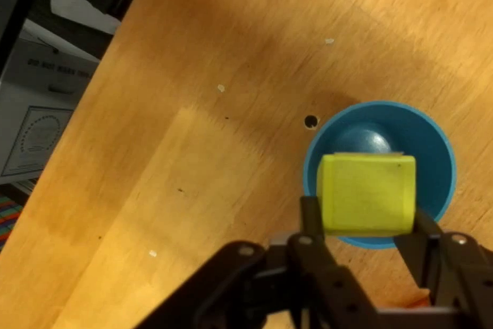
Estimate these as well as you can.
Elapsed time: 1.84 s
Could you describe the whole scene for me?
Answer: A black gripper holds a yellow block over a blue bowl on a wooden tabletop. The wood has a dark hole and a few small pale marks. Past the table's edge on the left is a greyish-white box with dark printing on it.
I'm curious how wide the block at (x=368, y=194) is. A rough figure will do.
Answer: 4 cm.
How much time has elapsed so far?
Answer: The elapsed time is 1.84 s.
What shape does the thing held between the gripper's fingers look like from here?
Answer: It looks roughly square.
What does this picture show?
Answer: It shows a black gripper holding a yellow block above a blue bowl on a wooden table.
